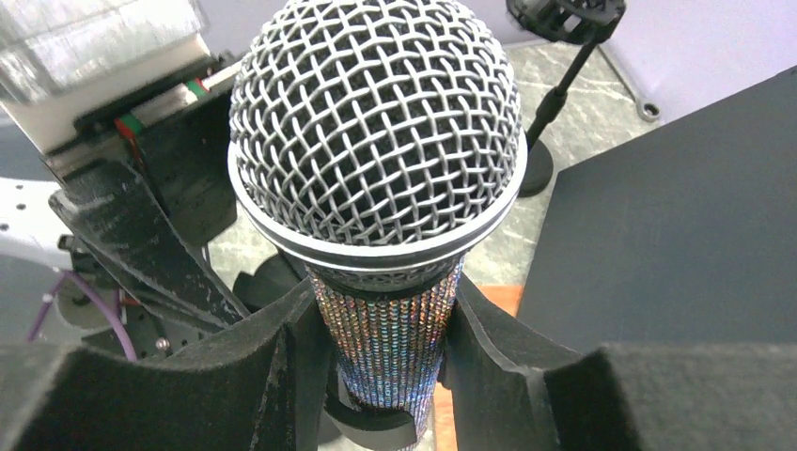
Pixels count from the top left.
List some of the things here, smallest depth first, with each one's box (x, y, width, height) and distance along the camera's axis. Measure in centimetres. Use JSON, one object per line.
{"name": "black panel", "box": [137, 80, 100, 167], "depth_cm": 14.0}
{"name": "black panel", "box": [518, 70, 279, 281], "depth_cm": 34.3}

